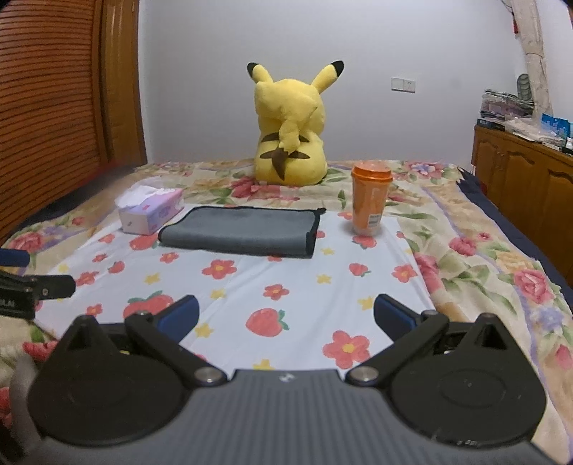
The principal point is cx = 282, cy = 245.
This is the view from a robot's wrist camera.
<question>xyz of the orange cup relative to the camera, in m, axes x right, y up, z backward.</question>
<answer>(0.155, 0.108, -0.460)</answer>
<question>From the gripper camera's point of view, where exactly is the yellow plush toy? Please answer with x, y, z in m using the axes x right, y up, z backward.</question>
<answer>(0.004, 0.369, -0.713)</answer>
